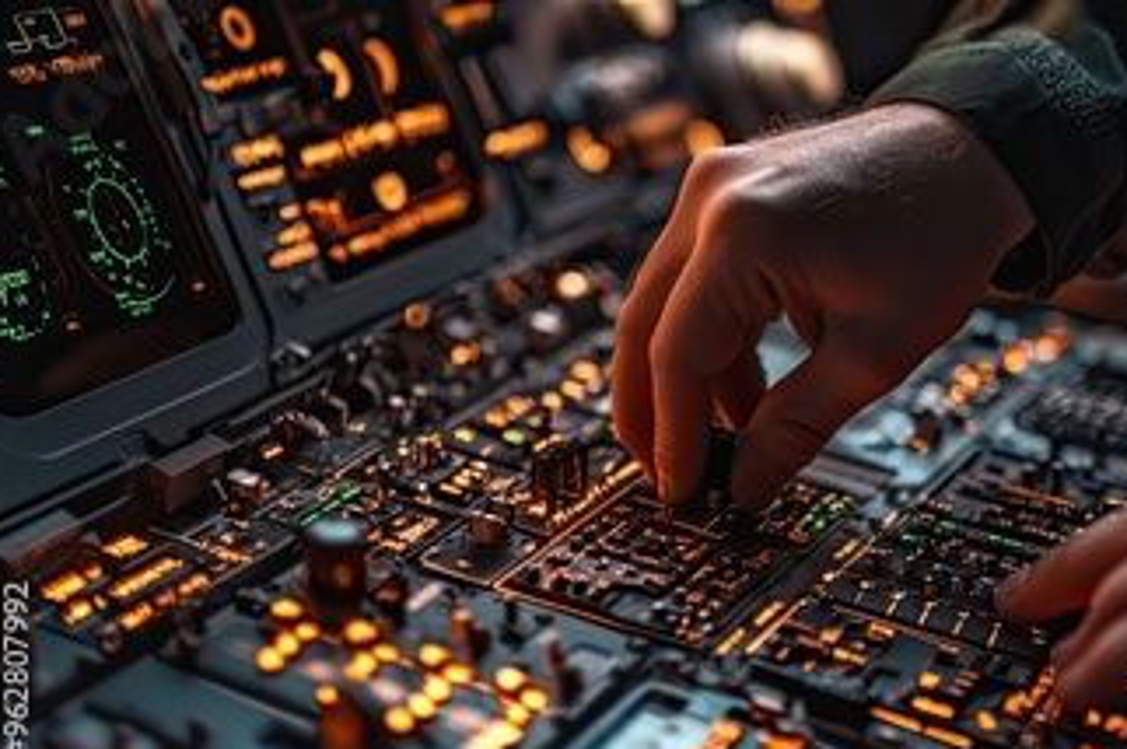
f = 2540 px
[request] Work out how far the point at (390, 145) is from the camera's viewpoint. Roughly is fine.
[reply] The depth is 101 centimeters.
[request] How far away does the dark green uniform cuff at (1034, 141) sit from the point where this was shot? Roughly is fine.
[reply] Roughly 90 centimeters.
[request] please estimate depth for the point at (379, 610)
Roughly is fine.
[reply] About 80 centimeters from the camera.
[request] Estimate the depth separation of the point at (649, 43) relative to the point at (215, 344). Roughly is fine.
[reply] The point at (649, 43) sits 25 centimeters further back.
[request] Estimate the true distance between the dark green uniform cuff at (1034, 141) and the point at (379, 610). Roughly is fine.
[reply] Straight line: 28 centimeters.
